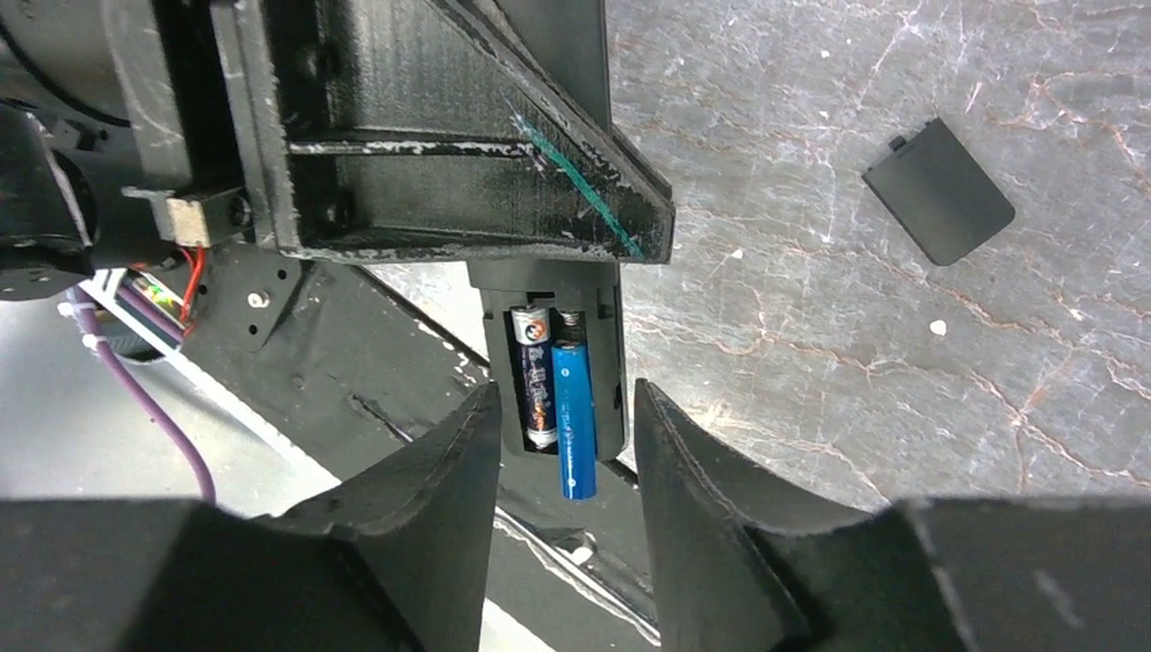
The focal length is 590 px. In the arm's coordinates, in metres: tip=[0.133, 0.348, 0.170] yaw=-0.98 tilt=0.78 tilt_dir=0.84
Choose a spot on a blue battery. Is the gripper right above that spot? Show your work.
Blue battery: at (573, 423)
Going straight down, the gripper lands at: (572, 389)
Gap right in the image ≈ 0.000 m
Gap up in the image ≈ -0.009 m
Image right, in the arm's axes = (cos(yaw), sin(yaw)) = (cos(-0.98), sin(-0.98)) = (0.557, -0.830)
Image up, in the arm's axes = (-sin(yaw), cos(yaw)) = (0.830, 0.557)
Move = gap right · image right + gap up · image up = 0.000 · (0.557, -0.830) + (-0.009) · (0.830, 0.557) = (-0.007, -0.005) m
New position = tip + move = (0.133, 0.348) + (-0.007, -0.005) = (0.126, 0.343) m
Length of the move = √((-0.007)² + (-0.005)²) = 0.009 m
Lined up (within 0.02 m)? 0.009 < 0.02, so yes
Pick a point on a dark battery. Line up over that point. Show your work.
Dark battery: at (534, 382)
Going straight down, the gripper lands at: (572, 389)
Gap right in the image ≈ -0.012 m
Gap up in the image ≈ 0.001 m
Image right, in the arm's axes = (cos(yaw), sin(yaw)) = (cos(-0.98), sin(-0.98)) = (0.557, -0.830)
Image up, in the arm's axes = (-sin(yaw), cos(yaw)) = (0.830, 0.557)
Move = gap right · image right + gap up · image up = -0.012 · (0.557, -0.830) + 0.001 · (0.830, 0.557) = (-0.006, 0.011) m
New position = tip + move = (0.133, 0.348) + (-0.006, 0.011) = (0.127, 0.359) m
Length of the move = √((-0.006)² + 0.011²) = 0.013 m
Lined up before the move (within 0.02 m)? 0.013 < 0.02, so yes
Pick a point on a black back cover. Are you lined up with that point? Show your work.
Black back cover: at (941, 190)
Going straight down, the gripper lands at: (572, 389)
Gap right in the image ≈ 0.132 m
Gap up in the image ≈ 0.062 m
Image right, in the arm's axes = (cos(yaw), sin(yaw)) = (cos(-0.98), sin(-0.98)) = (0.557, -0.830)
Image up, in the arm's axes = (-sin(yaw), cos(yaw)) = (0.830, 0.557)
Move = gap right · image right + gap up · image up = 0.132 · (0.557, -0.830) + 0.062 · (0.830, 0.557) = (0.125, -0.075) m
New position = tip + move = (0.133, 0.348) + (0.125, -0.075) = (0.258, 0.273) m
Length of the move = √(0.125² + (-0.075)²) = 0.146 m
Lined up (within 0.02 m)? 0.146 ≥ 0.02, so no
